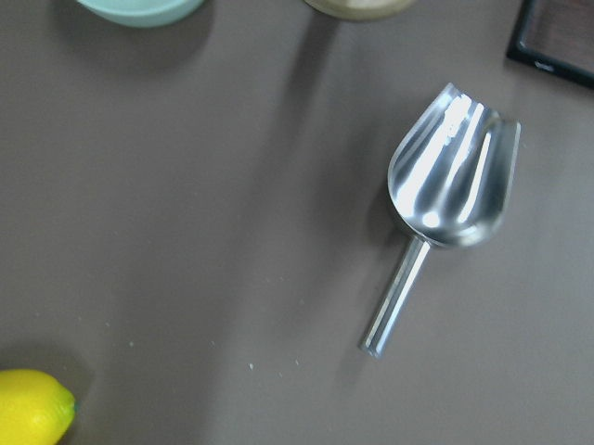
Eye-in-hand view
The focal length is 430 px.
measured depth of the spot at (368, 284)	14 inches
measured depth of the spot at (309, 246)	14 inches
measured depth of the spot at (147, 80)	14 inches
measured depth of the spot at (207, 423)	14 inches
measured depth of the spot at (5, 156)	14 inches
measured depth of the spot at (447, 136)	14 inches
